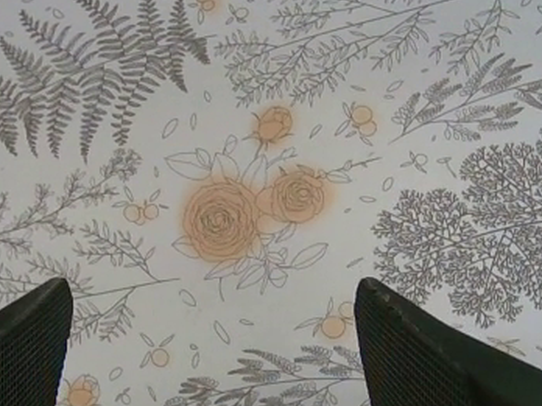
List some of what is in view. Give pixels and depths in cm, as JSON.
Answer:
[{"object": "floral tablecloth", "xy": [232, 69], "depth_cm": 32.6}]

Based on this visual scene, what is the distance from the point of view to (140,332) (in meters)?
0.312

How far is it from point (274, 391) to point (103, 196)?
0.135 metres

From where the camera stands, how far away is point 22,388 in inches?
4.32

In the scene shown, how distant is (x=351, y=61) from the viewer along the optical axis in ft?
1.045

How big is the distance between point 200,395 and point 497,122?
0.198m

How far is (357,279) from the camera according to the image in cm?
30.2

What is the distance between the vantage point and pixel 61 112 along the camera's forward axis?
33.5 centimetres

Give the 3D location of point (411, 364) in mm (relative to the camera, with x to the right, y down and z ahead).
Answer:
(25, 29, 110)

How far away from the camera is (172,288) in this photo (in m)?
0.313

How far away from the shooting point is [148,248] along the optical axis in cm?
31.7

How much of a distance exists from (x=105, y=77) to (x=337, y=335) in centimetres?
18.6

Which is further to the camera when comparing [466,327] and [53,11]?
[53,11]

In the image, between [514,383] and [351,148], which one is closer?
[514,383]

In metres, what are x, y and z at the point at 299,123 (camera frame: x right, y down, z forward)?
(0.014, -0.041, 0.317)

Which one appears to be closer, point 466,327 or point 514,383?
point 514,383

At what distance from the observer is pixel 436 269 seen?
298 millimetres

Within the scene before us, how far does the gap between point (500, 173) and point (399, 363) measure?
0.207 metres
